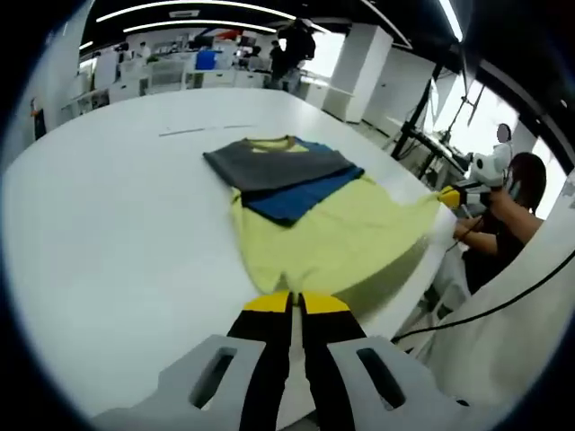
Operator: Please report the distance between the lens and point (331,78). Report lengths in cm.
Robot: 386.0 centimeters
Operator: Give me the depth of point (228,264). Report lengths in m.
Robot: 0.202 meters
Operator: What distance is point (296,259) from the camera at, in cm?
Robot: 23.3 centimeters
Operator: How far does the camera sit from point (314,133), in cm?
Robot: 57.3 centimeters
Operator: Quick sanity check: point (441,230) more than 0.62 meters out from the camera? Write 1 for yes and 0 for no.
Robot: 0
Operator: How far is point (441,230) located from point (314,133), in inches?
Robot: 18.7 inches
